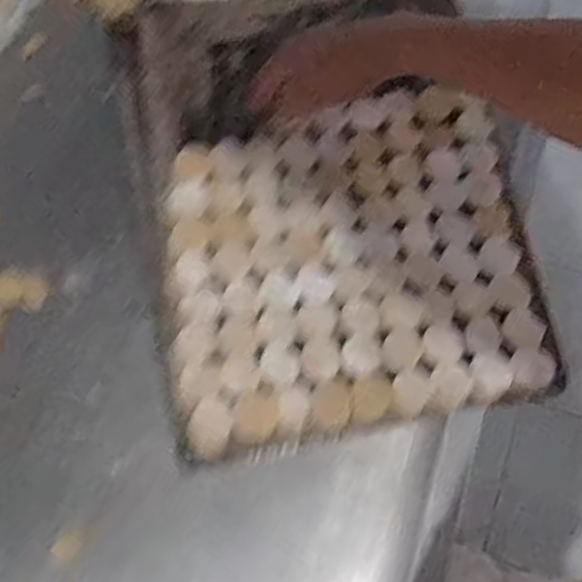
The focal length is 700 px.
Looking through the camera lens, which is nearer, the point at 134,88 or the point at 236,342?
the point at 236,342

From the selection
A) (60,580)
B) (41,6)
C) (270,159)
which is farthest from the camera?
(41,6)

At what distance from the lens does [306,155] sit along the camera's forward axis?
2.062 ft

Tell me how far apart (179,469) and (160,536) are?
0.05m

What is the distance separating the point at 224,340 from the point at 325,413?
0.331 ft

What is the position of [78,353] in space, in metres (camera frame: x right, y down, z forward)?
(-0.179, 0.052, 0.601)

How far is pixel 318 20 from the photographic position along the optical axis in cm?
66.8

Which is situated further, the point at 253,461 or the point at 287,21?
the point at 287,21

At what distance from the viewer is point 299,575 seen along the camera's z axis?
0.57 m

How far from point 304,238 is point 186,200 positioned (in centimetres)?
11.0

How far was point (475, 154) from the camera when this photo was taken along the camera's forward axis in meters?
0.62

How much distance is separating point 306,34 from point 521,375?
14.91 inches

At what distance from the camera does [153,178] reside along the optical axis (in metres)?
0.63

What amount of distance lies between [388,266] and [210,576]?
28.5 centimetres

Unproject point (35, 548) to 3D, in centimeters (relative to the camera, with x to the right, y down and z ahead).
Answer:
(-19.9, 19.9, 56.8)

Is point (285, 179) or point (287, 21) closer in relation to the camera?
point (285, 179)

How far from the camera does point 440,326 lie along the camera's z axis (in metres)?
0.58

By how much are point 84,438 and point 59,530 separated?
71mm

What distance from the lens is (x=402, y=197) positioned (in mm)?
611

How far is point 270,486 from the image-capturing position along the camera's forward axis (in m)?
0.57

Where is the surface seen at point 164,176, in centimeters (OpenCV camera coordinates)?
(-11.5, -10.5, 62.9)

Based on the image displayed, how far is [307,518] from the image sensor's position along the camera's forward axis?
56.9 centimetres

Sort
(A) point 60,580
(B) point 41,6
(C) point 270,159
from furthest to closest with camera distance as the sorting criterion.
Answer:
(B) point 41,6 > (C) point 270,159 > (A) point 60,580
